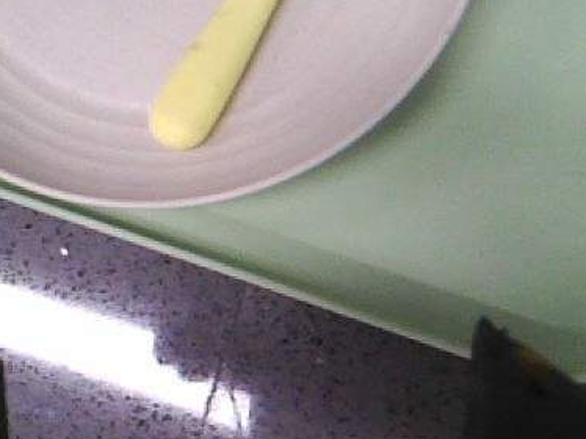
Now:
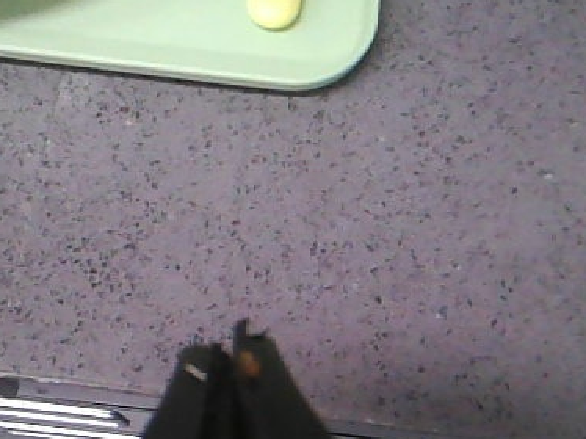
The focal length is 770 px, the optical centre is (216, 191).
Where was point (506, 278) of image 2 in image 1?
out of view
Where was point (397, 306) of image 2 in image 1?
out of view
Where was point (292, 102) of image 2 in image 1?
hidden
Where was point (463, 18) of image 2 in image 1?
out of view
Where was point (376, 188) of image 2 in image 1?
out of view
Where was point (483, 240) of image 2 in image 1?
out of view
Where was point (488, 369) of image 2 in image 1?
out of view
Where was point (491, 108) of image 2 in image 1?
out of view
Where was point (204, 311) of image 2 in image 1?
out of view
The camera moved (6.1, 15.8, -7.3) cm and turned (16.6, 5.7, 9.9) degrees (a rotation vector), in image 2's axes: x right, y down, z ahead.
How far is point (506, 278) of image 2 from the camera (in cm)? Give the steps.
Same point in image 1: out of view, so can't triangulate
Depth ≈ 28.3 cm
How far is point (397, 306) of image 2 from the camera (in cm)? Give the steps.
Same point in image 1: out of view, so can't triangulate
Depth ≈ 28.1 cm
